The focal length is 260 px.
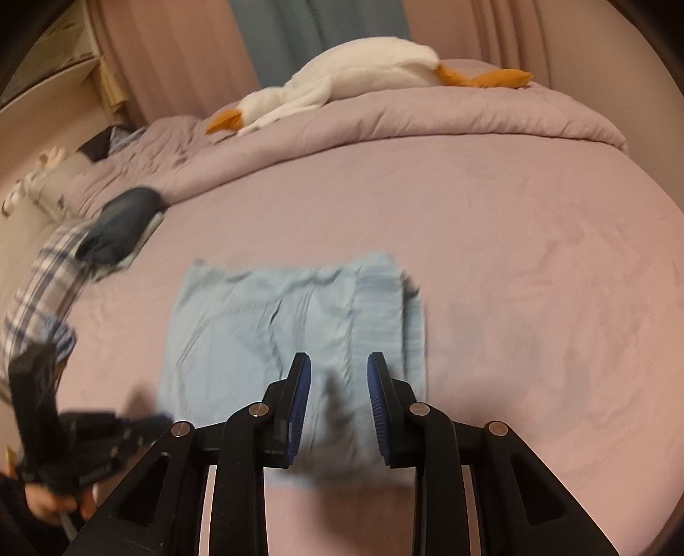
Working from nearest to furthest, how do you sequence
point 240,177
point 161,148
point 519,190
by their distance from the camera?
point 519,190 < point 240,177 < point 161,148

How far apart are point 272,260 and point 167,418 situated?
0.637 ft

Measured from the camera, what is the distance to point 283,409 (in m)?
0.078

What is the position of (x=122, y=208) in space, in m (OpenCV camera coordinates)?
(-0.519, -0.192, 0.437)

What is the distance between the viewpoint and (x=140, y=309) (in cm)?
30.7

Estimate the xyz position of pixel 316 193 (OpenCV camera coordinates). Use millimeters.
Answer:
(-39, -139, 362)

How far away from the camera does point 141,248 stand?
46.6cm

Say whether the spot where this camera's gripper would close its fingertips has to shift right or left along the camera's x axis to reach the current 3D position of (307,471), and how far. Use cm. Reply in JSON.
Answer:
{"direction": "left", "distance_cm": 2.3}

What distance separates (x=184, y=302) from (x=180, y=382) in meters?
0.087

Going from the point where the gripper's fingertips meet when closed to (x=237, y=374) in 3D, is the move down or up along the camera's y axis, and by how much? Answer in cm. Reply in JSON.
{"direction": "down", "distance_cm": 2.4}

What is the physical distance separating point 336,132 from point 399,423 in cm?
52.1

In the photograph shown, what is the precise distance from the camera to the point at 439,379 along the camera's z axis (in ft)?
0.498

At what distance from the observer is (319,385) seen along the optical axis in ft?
0.501

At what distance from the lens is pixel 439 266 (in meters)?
0.211

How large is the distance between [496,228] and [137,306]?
18.98 inches

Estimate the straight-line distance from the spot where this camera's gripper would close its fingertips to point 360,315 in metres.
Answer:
0.039

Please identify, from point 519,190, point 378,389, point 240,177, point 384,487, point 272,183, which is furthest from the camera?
point 240,177

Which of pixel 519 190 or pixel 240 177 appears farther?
pixel 240 177

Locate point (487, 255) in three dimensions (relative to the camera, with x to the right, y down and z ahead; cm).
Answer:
(12.5, -3.0, 20.5)

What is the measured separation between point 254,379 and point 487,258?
0.208 meters

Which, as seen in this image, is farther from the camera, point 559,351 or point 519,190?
point 519,190

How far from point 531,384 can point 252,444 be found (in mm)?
160

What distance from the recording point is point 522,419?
0.389 ft

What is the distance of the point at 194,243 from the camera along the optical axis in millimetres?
379

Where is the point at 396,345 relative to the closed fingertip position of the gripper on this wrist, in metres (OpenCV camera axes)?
(0.029, -0.004, 0.020)

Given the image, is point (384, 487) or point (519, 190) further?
point (519, 190)

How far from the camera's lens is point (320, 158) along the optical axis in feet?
1.508
